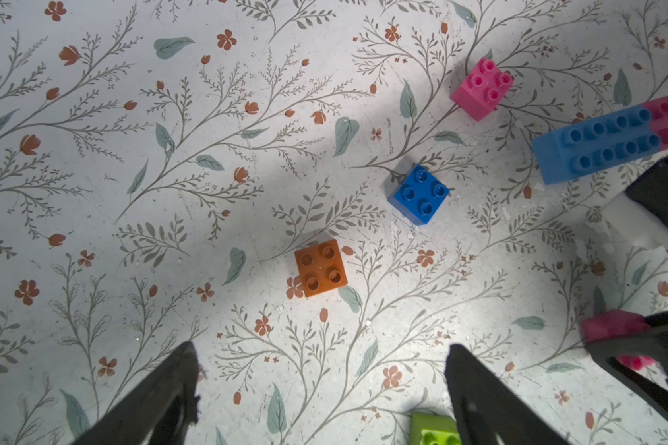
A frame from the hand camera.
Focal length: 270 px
(1) If you packed items into a bag while scanning the picture left to right, would the orange brick at (321, 267) go in after the light-blue bar?
Solution: no
(2) To get the light-blue bar sliding away from the blue brick at (419, 193), which side of it do I hit, left or right, camera view?
Solution: left
(3) To move the loose pink brick at (482, 87) farther from the middle of the picture, which way would it have to go, left or right?
Solution: right
(4) Scanning this image right to left, as in Arabic, would you reach the loose pink brick at (482, 87) before or after the centre?
Solution: before
